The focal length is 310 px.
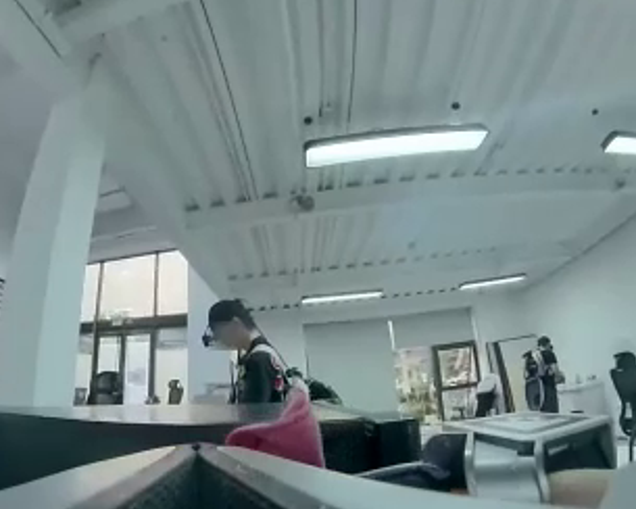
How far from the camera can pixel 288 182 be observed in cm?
279.9

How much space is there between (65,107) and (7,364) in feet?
4.240

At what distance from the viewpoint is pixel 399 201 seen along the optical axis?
3.030m

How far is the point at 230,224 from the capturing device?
2836 millimetres

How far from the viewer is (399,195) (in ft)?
10.013

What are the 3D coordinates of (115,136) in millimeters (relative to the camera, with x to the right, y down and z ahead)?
(-1135, -753, 1565)

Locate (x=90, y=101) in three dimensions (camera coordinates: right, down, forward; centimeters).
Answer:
(-104.9, -82.3, 122.3)

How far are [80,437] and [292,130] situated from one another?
91.13 inches

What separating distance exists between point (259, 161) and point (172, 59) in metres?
1.080

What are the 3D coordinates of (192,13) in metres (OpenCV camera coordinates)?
(-0.517, -1.249, 1.334)

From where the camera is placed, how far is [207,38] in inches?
58.28

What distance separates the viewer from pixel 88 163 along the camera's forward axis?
45.53 inches

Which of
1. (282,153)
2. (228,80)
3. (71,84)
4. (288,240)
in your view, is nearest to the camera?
(71,84)

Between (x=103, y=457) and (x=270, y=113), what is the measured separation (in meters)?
2.215

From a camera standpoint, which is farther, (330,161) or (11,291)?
(330,161)

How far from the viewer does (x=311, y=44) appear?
1693 millimetres

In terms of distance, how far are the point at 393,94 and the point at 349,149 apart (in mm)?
543

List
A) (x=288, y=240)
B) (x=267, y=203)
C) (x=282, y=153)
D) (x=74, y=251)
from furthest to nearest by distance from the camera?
1. (x=288, y=240)
2. (x=267, y=203)
3. (x=282, y=153)
4. (x=74, y=251)

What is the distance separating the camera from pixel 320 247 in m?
4.083

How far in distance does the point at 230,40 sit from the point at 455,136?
1.473 m

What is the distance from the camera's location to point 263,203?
9.495 ft

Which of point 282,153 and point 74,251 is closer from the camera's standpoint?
point 74,251

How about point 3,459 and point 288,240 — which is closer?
point 3,459
